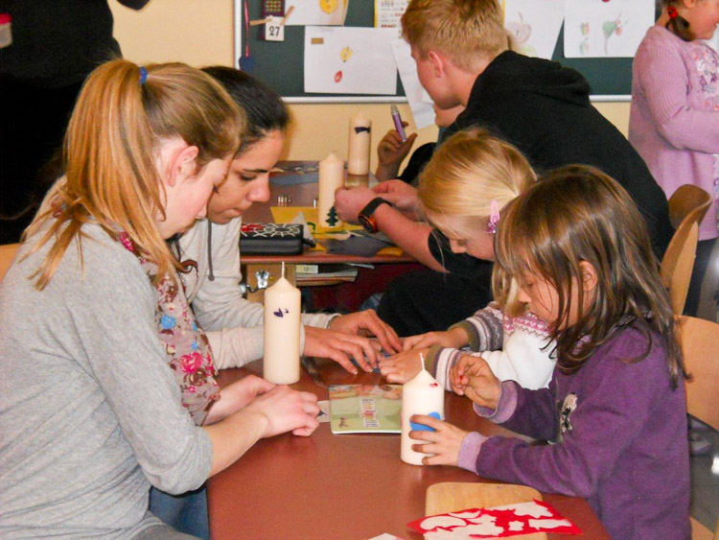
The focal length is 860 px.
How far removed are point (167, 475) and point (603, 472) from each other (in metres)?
0.60

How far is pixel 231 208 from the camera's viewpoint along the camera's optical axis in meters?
1.79

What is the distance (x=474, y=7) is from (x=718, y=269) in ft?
4.72

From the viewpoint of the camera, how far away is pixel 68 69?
111 inches

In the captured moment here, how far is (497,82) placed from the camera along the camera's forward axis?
7.29 feet

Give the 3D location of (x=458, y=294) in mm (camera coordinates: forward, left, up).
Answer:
(2348, -271, -68)

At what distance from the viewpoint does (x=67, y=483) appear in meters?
1.15

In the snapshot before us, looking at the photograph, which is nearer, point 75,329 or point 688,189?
point 75,329

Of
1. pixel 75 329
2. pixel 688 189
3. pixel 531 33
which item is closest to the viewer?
pixel 75 329

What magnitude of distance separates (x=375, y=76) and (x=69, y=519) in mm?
3281

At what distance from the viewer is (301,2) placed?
396 centimetres

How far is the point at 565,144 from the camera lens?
212 centimetres

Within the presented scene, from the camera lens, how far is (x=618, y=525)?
129 centimetres

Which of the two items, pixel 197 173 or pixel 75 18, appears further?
pixel 75 18

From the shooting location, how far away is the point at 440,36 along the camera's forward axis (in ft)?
7.93

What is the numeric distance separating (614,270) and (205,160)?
637 mm

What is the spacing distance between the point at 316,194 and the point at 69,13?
1.02m

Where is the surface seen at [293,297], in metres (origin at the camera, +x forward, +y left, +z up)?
(1.51, 0.12, -0.05)

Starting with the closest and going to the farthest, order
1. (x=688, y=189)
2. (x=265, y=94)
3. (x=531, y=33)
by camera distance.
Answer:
(x=265, y=94)
(x=688, y=189)
(x=531, y=33)

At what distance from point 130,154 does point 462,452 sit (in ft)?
2.03

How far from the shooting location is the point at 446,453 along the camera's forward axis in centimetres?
122

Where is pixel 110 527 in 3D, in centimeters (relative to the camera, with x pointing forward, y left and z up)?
(117, 34, -35)

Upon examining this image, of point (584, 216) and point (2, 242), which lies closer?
point (584, 216)
